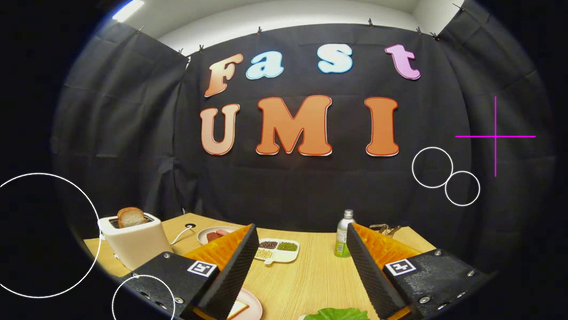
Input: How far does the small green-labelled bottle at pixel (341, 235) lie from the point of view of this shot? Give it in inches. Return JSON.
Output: {"result_in": 17.2}
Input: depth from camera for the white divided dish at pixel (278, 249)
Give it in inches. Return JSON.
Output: {"result_in": 19.9}
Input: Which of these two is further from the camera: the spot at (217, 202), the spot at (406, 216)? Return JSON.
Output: {"result": "spot at (217, 202)"}
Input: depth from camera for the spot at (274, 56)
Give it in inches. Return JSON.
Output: {"result_in": 33.5}
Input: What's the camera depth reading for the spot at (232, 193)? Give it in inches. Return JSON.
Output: {"result_in": 36.7}
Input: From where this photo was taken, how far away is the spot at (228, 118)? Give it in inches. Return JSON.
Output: {"result_in": 36.7}
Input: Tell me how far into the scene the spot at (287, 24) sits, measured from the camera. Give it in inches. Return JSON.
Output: {"result_in": 33.9}
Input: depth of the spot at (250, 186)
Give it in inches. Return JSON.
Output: {"result_in": 35.1}
